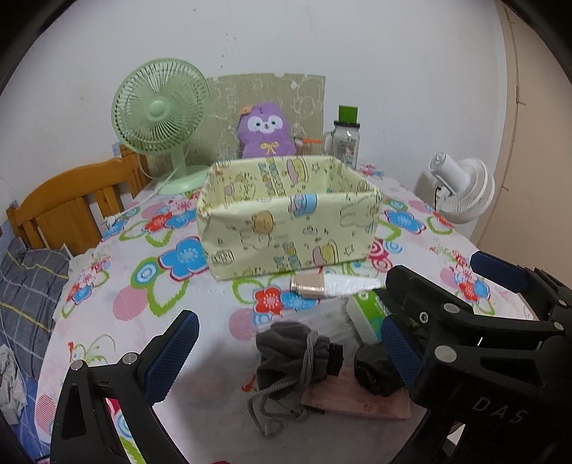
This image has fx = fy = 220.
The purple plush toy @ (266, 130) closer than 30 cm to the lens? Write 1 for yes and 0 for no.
0
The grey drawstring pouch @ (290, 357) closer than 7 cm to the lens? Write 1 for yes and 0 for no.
0
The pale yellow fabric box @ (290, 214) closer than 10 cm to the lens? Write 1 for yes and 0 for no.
0
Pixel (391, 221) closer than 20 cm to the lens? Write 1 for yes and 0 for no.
0
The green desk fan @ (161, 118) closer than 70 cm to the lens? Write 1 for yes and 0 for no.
1
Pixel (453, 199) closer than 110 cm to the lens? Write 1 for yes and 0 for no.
1
